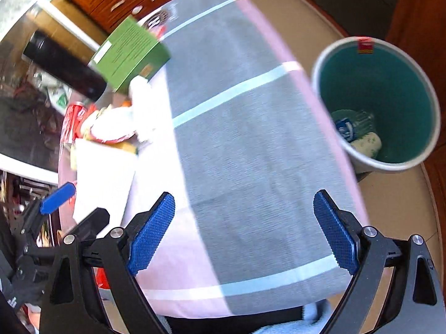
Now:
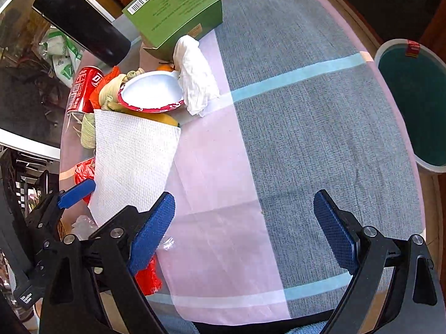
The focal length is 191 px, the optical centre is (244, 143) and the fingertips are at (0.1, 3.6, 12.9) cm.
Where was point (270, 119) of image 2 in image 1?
[198, 139]
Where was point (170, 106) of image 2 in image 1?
[125, 137]
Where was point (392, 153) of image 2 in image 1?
[313, 158]
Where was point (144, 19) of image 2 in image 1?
[106, 66]
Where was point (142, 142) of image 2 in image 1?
[108, 165]
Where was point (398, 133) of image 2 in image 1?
[321, 137]
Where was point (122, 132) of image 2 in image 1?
[95, 158]
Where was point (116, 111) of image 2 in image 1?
[91, 142]
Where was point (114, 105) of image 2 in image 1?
[90, 137]
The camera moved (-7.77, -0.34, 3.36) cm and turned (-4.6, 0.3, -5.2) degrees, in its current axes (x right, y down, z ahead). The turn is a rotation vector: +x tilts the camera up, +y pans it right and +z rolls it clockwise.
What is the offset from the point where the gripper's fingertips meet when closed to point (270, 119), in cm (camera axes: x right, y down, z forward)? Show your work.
Same point in image 1: (198, 139)
Lens distortion: small
With the camera's turn undone = (198, 139) rotated by (4.6, -0.3, 5.2) degrees = (198, 119)
Parallax in x = 198 - 270 = -72 px
Pixels from centre = 198 - 244 = -46 px
Depth = (focal length * move right - pixels from centre * move ahead) / parallax = (191 * (-7.77) - (-46) * 3.36) / (-72) = (-1484.07 - (-154.56)) / (-72) = -1329.51 / (-72) = 18.5 cm
Right of the camera = (x - centre x) * depth / focal length = (270 - 244) * 18.5 / 191 = 2.5 cm
Down from the camera = (y - centre y) * depth / focal length = (119 - 143) * 18.5 / 191 = -2.3 cm
Offset = (right, down, depth) - fingertips = (2.5, -2.3, 18.5) - (0.1, 3.6, 12.9) = (2.4, -5.9, 5.6) cm
If I closed now, would that point be between the fingertips? no
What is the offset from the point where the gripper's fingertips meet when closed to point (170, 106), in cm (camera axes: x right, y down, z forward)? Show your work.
Same point in image 1: (125, 137)
Lens distortion: too large to triangulate
Depth: about 17.2 cm
Right of the camera: about -7.1 cm
Down from the camera: about -3.5 cm
Offset = (right, down, depth) - fingertips = (-7.1, -3.5, 17.2) - (0.1, 3.6, 12.9) = (-7.2, -7.1, 4.3) cm
If I closed now, would that point be between the fingertips? no
